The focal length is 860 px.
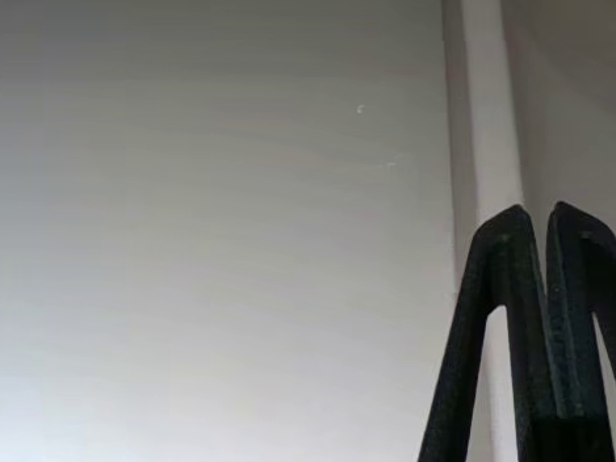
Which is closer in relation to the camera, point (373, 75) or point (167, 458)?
point (167, 458)

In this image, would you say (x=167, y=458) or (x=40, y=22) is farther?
(x=40, y=22)

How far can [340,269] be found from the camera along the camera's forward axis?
328mm

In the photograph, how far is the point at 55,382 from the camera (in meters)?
0.310

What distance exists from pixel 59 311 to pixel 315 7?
19.4cm

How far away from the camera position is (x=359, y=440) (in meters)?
0.283

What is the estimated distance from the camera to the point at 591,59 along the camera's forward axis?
42.0 cm

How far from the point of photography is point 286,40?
41.2 centimetres

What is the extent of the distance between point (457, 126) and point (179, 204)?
116 millimetres

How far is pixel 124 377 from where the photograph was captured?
308 millimetres

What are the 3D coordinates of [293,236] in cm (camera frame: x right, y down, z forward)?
(-0.5, 0.3, 34.0)

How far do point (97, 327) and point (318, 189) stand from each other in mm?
100

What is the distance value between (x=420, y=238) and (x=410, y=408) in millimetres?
75

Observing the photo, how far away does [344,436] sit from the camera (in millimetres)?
285

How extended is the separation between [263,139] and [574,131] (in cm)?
14.3

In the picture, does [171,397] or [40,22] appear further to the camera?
[40,22]

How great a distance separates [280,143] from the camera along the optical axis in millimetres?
371

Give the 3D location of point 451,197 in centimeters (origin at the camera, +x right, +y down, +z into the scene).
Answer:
(5.9, -1.4, 34.4)

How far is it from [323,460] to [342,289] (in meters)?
0.069

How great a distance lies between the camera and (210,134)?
377mm

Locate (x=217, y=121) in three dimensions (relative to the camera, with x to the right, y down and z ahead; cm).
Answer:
(-3.7, -4.7, 38.2)
